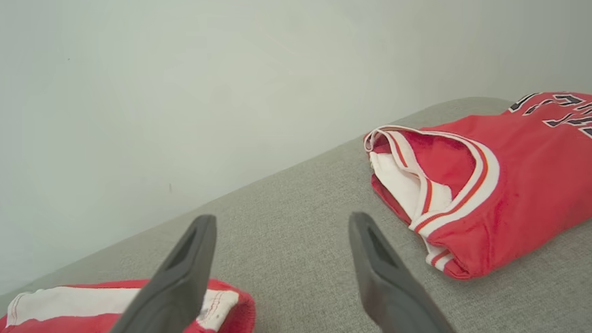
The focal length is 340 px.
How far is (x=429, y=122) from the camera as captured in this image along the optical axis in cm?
43.7

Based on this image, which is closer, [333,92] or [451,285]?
[451,285]

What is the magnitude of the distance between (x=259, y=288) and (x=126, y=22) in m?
0.474

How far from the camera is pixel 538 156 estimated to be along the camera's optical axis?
228 millimetres

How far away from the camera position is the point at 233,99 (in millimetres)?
579

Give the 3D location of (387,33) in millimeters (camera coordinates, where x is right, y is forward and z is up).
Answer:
(151, 582, 216)

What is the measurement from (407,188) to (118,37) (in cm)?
49.6

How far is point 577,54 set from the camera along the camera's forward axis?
0.641 meters

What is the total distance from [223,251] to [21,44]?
1.575 feet

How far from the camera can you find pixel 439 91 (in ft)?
2.051

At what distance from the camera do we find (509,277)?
187 millimetres

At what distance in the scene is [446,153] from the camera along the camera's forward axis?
27.3 centimetres

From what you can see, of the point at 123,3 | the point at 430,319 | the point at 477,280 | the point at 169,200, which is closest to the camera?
the point at 430,319

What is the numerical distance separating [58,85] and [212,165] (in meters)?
0.265

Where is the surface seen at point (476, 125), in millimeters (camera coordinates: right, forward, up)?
(161, 304, 36)

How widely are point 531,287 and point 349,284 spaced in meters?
0.105

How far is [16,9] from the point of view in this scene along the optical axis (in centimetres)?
49.9

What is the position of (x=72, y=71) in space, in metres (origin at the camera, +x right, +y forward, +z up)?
(-0.346, 0.533, 0.146)

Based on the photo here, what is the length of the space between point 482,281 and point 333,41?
0.472 m

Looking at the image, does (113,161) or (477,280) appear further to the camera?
(113,161)

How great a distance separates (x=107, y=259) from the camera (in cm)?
38.4

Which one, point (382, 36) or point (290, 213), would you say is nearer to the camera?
point (290, 213)

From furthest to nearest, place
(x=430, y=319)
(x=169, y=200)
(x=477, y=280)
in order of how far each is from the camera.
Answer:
(x=169, y=200) > (x=477, y=280) > (x=430, y=319)
